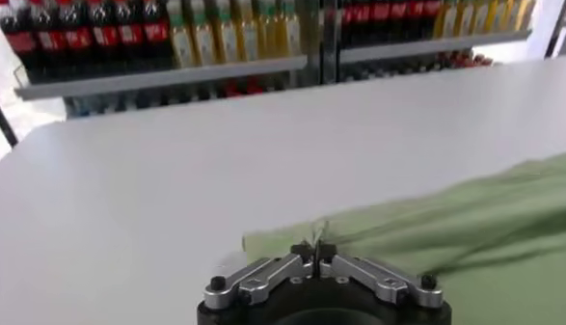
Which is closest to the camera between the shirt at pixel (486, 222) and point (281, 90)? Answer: The shirt at pixel (486, 222) is closer.
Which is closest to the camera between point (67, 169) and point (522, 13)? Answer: Point (67, 169) is closer.
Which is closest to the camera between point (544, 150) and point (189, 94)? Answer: Point (544, 150) is closer.
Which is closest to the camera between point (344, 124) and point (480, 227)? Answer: Point (480, 227) is closer.
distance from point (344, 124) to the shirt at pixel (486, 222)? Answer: 9.9 inches or so.
